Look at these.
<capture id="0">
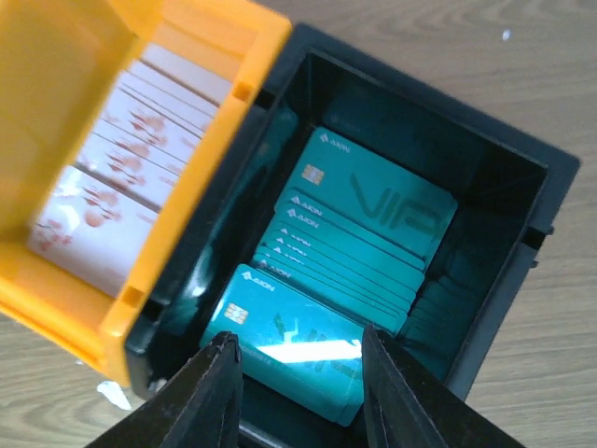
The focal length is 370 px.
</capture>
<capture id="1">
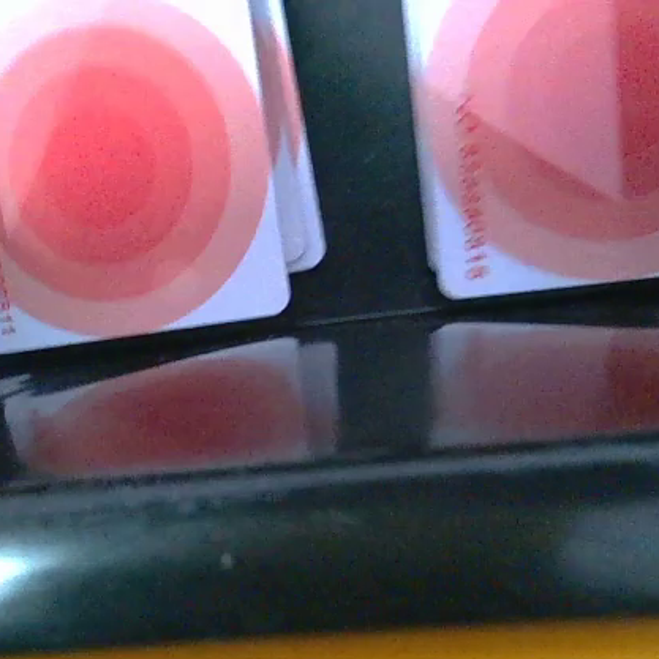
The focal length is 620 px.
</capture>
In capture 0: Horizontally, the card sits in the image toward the right.
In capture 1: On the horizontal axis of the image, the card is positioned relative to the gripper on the left.
